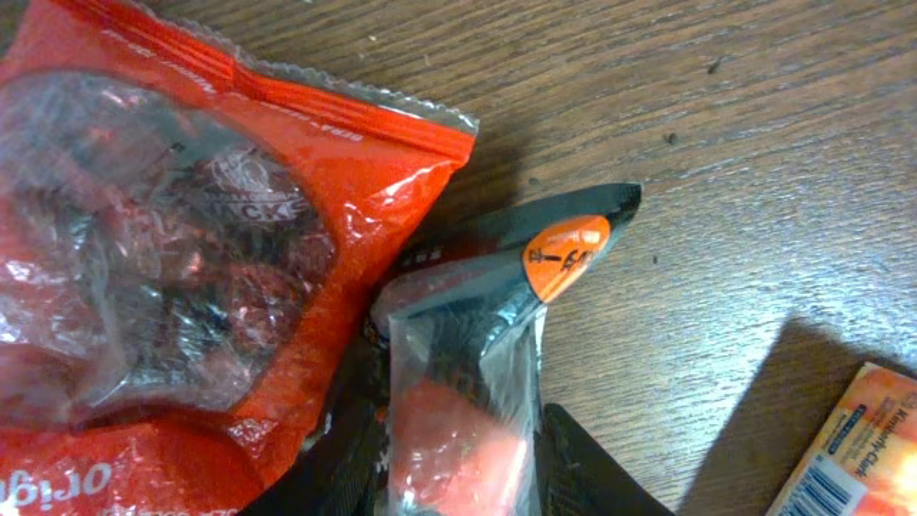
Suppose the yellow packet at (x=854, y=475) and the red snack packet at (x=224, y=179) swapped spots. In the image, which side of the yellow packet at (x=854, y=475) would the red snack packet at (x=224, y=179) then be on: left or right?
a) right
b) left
a)
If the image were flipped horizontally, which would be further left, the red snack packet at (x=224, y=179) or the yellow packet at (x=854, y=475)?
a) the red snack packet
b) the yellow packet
b)
